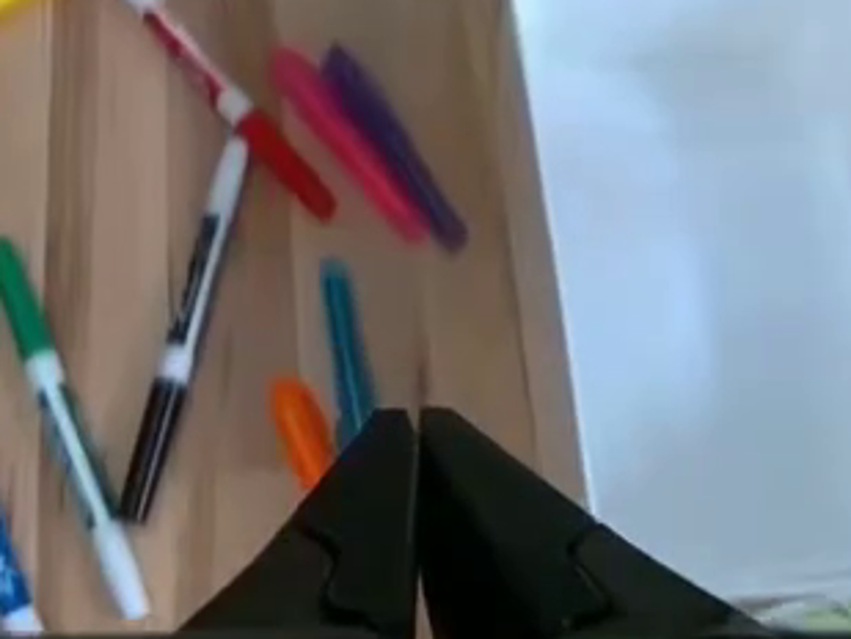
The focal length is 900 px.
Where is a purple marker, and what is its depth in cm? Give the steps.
Position in the image: (353, 84)
Endpoints: (331, 50), (455, 249)
Size in pixels = sqrt((455 - 331)^2 + (249 - 50)^2) = 234 px
Physical size ≈ 8.9 cm
Distance from the camera = focal length * physical size / size in pixels = 900 * 8.9 / 234 = 34.2 cm
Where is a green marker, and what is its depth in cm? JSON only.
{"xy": [23, 307], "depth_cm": 30.1}
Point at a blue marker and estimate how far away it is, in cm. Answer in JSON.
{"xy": [9, 593], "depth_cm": 27.1}
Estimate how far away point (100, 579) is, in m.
0.281
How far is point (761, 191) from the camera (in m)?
0.314
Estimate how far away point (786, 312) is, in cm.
30.0
